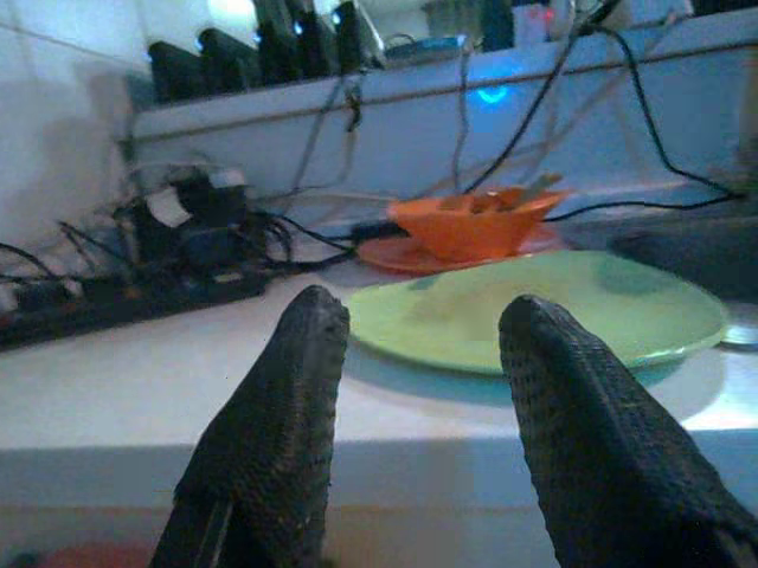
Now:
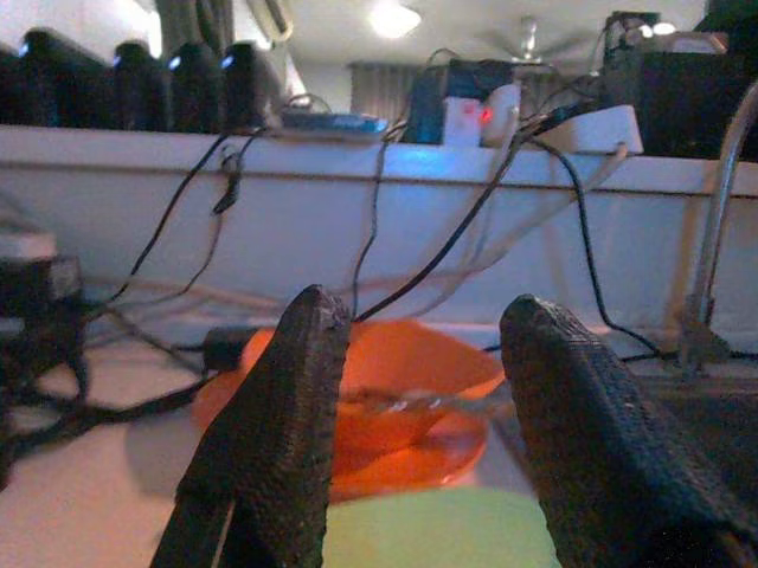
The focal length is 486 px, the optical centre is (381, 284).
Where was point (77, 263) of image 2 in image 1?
[257, 188]
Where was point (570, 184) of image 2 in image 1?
[625, 57]
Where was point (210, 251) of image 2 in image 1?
[345, 166]
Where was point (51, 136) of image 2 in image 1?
[229, 101]
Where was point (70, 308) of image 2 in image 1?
[259, 217]
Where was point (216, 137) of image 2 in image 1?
[337, 80]
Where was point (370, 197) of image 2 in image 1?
[458, 101]
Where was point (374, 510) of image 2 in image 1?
[482, 271]
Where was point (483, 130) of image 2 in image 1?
[548, 27]
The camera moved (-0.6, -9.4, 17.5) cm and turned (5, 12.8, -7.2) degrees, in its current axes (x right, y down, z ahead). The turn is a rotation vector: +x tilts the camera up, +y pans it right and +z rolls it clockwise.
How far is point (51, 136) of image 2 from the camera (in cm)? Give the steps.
Same point in image 1: (229, 101)
Lens distortion: small
Without the rotation = (229, 101) rotated by (-5, -12.8, 7.2) degrees = (130, 108)
Disparity in x = 130 - 51 = 79 px
Pixels from centre = 130 - 381 = -251 px
Depth = (focal length · move right - pixels from centre · move ahead) / disparity = (486 · (-0.6) - (-251) · 17.5) / 79 = (-291.6 - (-4392.5)) / 79 = 4100.9 / 79 = 51.9 cm
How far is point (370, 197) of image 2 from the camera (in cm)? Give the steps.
Same point in image 1: (458, 101)
Lens distortion: small
Without the rotation = (458, 101) rotated by (-5, -12.8, 7.2) degrees = (367, 154)
Disparity in y = 154 - 197 = -43 px
Pixels from centre = 154 - 284 = -130 px
Depth = (focal length · move down - pixels from centre · move ahead) / disparity = (486 · (-9.4) - (-130) · 17.5) / (-43) = (-4568.4 - (-2275)) / (-43) = -2293.4 / (-43) = 53.3 cm
